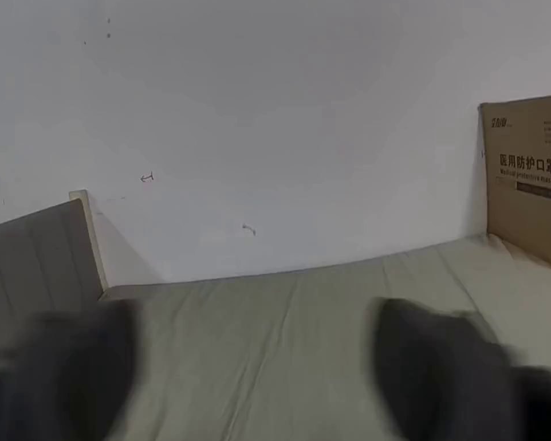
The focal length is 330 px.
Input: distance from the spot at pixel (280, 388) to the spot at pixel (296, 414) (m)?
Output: around 0.077 m
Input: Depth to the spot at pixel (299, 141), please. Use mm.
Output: around 1055 mm
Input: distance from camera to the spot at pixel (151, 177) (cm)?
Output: around 107.1 cm
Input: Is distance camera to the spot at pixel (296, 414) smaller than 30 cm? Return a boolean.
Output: false
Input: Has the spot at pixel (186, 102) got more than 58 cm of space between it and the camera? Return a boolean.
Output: true
